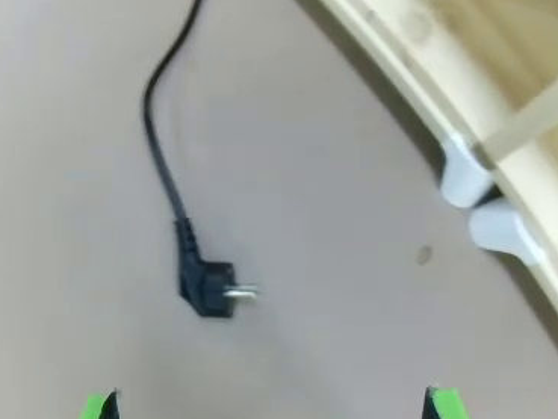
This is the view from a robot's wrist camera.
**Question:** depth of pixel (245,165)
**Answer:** ~0.392 meters

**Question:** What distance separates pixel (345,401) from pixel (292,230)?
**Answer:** ~0.125 meters

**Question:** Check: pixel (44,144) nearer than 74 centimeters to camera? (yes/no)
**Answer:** yes

